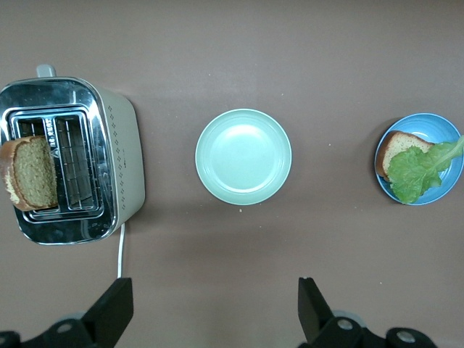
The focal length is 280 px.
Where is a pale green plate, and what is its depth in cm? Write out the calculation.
Pixel: (243, 156)
Edges: (195, 157), (291, 157)
Apparent span = 291 - 195 = 96 px
True span ~ 19.9 cm
Distance from the camera = focal length * true span / apparent span = 280 * 19.9 / 96 = 58.0 cm
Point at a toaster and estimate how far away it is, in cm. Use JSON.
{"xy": [119, 156], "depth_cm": 45.0}
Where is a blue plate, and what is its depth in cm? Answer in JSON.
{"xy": [447, 174], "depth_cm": 61.3}
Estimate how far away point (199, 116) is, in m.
0.585
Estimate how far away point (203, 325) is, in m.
0.653
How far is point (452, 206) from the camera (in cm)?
63.9
